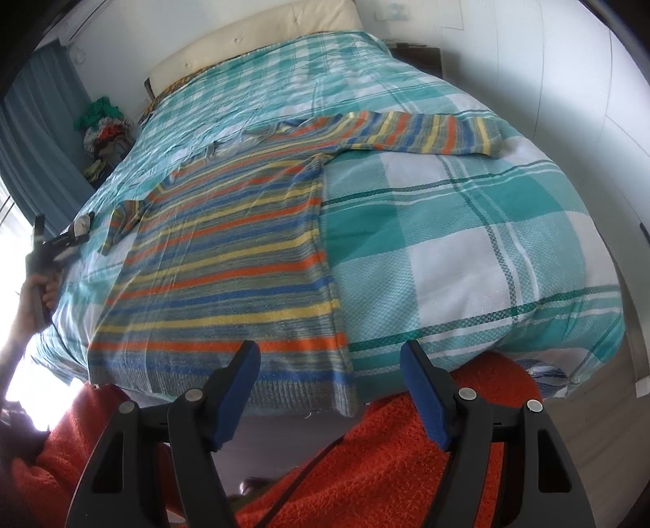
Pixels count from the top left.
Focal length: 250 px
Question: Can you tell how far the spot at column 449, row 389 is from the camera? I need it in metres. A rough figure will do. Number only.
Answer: 0.08

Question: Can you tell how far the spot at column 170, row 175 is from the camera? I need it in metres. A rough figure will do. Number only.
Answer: 0.50

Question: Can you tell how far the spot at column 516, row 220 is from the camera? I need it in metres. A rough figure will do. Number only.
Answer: 0.19

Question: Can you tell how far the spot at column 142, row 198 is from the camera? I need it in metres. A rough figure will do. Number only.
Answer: 0.52

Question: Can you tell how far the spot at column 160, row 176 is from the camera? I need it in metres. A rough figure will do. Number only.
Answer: 0.55

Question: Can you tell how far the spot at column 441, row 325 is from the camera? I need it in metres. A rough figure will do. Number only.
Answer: 0.18

